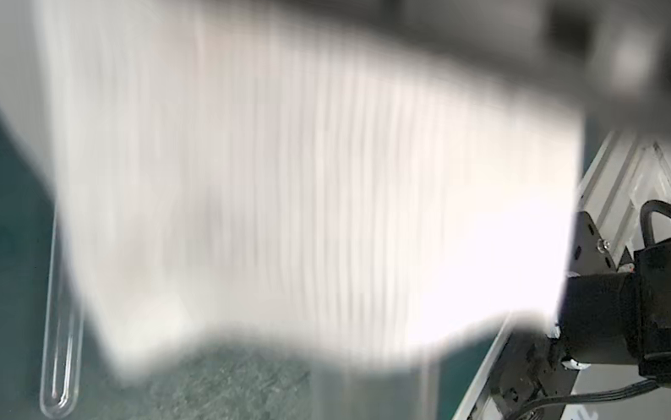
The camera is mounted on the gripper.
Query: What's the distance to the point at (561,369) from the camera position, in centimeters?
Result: 42.6 centimeters
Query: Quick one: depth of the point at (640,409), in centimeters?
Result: 51.6 centimeters
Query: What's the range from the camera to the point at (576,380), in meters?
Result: 0.436 meters
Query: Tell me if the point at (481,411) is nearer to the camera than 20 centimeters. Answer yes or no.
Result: no
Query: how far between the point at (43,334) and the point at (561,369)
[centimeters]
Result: 34.7 centimeters
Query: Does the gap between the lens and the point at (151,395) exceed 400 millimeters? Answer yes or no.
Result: no
